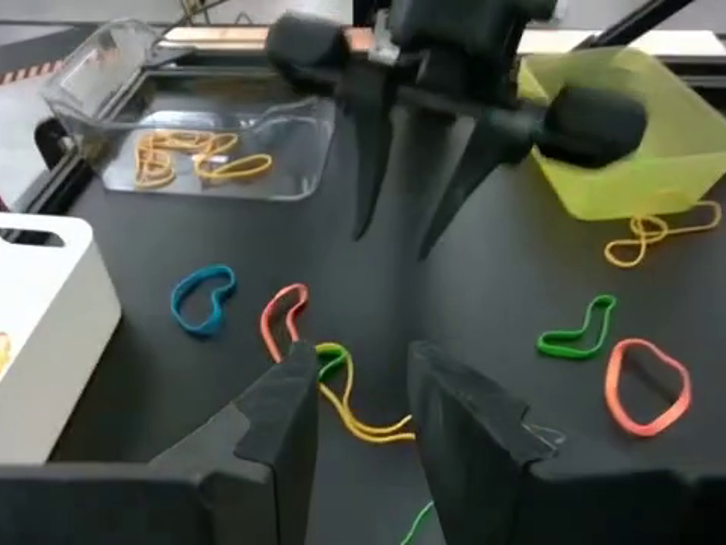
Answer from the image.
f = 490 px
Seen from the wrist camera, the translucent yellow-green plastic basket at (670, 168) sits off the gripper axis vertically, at 6 millimeters up.
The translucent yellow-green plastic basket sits 378 millimeters from the camera.
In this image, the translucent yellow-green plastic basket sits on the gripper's right.
